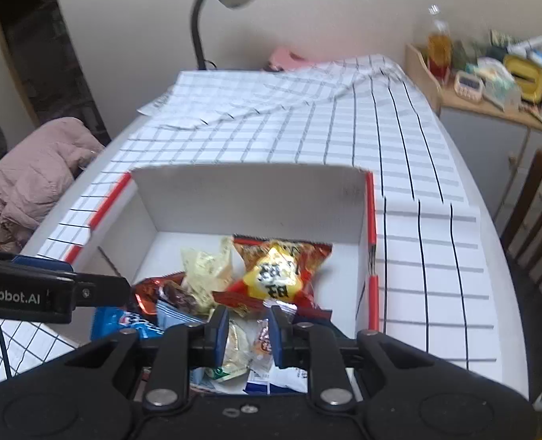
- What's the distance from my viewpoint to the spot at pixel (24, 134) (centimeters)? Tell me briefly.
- From the viewpoint of this photo, the spot at pixel (24, 134) is 150 centimeters away.
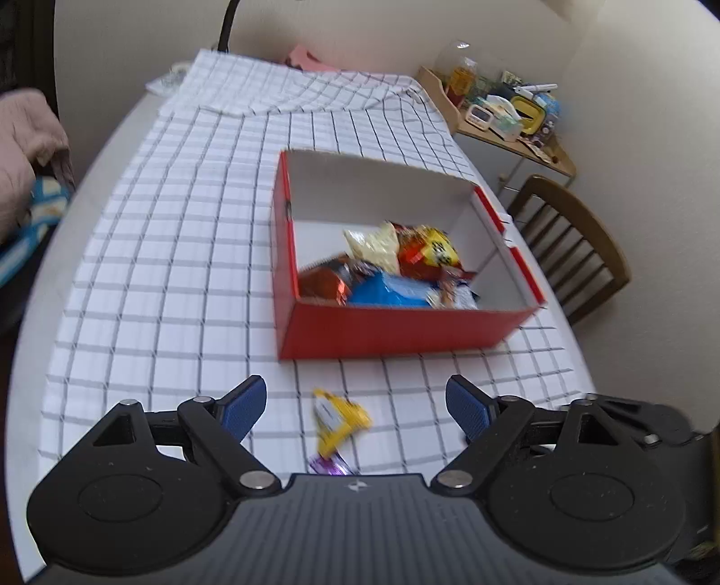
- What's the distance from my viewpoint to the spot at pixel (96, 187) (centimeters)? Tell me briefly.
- From the viewpoint of this photo, the spot at pixel (96, 187) is 36 centimeters away.
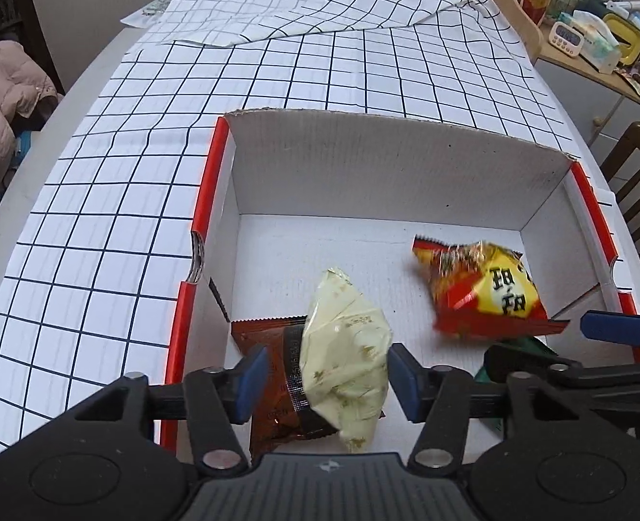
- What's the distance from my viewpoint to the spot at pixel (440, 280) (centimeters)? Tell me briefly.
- From the viewpoint of this photo, the spot at pixel (440, 280) is 25 centimeters away.
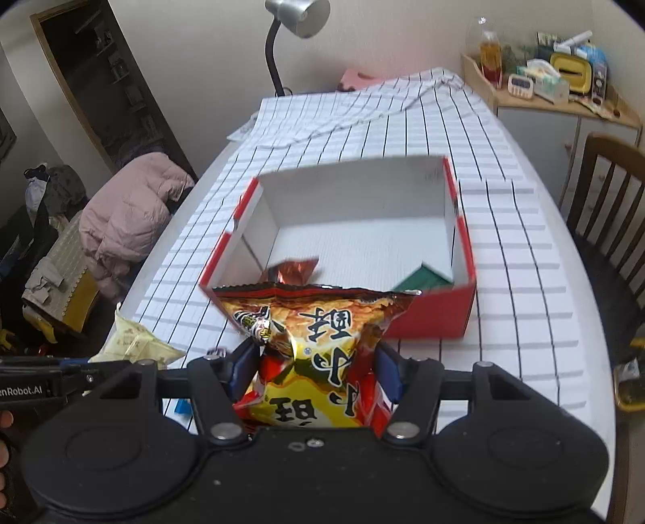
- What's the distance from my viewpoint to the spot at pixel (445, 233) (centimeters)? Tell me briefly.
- From the viewpoint of this photo, the spot at pixel (445, 233) is 40 centimeters away.
